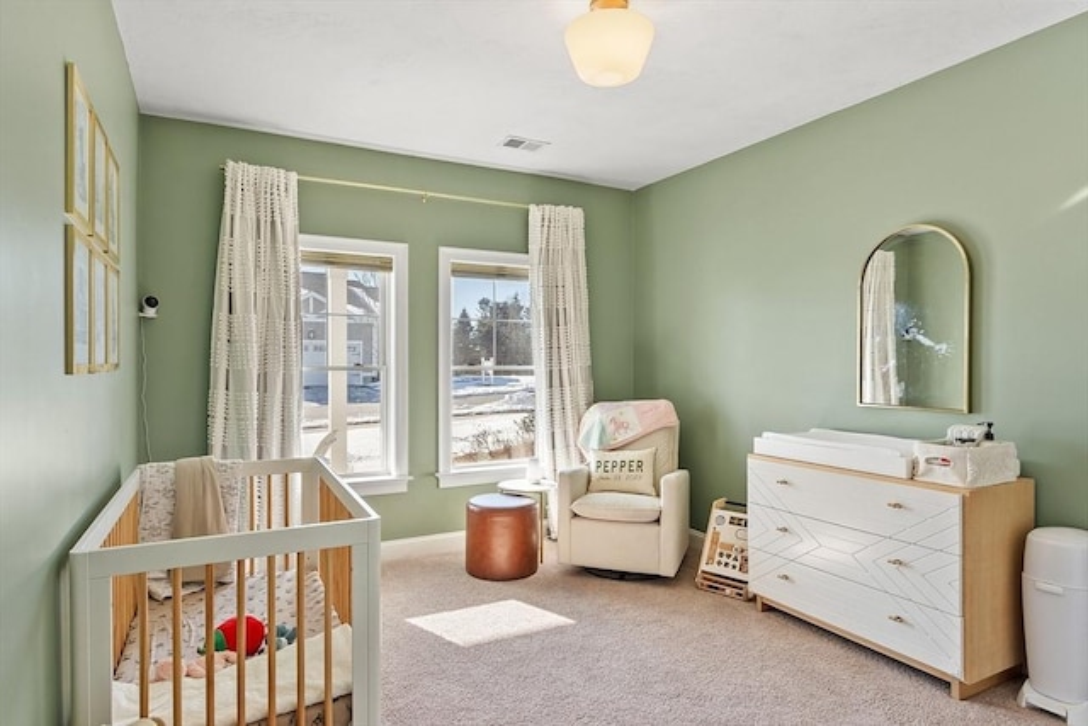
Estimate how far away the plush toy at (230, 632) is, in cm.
192.1
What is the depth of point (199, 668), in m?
1.788
